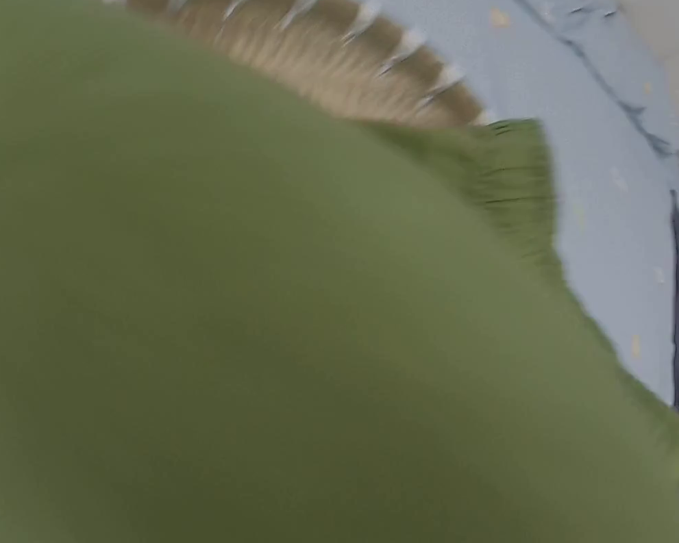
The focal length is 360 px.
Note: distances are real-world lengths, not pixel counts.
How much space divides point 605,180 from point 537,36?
21.9cm

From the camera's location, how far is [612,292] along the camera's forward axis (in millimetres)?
386

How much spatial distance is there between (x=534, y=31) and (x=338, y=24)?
1.505 feet

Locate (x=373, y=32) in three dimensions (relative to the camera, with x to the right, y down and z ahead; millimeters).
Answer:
(18, -105, 139)

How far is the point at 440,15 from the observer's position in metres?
0.291

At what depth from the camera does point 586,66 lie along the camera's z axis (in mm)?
509

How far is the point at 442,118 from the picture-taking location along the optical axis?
0.550 ft

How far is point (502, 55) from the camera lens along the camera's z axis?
0.336 m

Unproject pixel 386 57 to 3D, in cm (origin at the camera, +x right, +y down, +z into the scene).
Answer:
(2.3, -9.7, 14.8)

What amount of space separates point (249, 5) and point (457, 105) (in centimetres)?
10.7

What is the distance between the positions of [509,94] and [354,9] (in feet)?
0.858

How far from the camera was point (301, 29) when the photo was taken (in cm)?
12.9

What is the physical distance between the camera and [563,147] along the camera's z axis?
36.8 centimetres

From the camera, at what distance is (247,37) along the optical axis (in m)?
0.121

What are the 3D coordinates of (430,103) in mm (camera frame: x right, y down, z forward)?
(46, -82, 163)

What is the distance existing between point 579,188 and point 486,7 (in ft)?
0.780

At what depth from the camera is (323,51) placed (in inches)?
5.42

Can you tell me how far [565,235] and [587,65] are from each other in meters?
0.426
